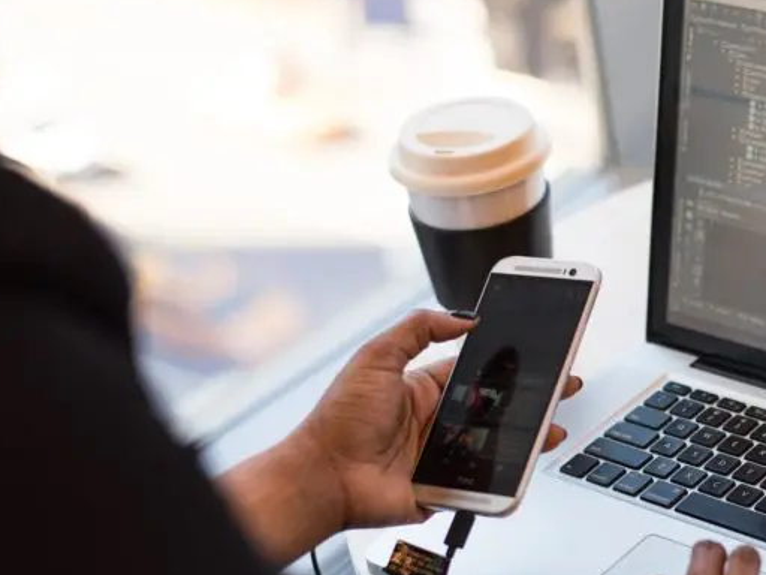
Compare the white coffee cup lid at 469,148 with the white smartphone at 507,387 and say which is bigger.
the white smartphone
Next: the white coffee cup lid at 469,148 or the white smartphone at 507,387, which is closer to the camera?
the white smartphone
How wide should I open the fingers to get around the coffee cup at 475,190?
0.09 metres
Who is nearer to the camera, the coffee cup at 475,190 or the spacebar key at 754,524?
the spacebar key
